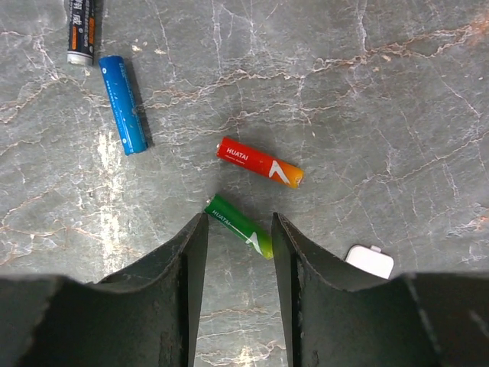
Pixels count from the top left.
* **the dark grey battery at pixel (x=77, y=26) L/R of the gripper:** left
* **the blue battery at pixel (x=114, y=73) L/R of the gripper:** left
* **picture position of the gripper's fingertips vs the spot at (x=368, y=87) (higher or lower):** lower
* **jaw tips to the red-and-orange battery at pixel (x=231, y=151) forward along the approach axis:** 1.9 centimeters
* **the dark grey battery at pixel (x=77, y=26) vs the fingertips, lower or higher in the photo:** higher
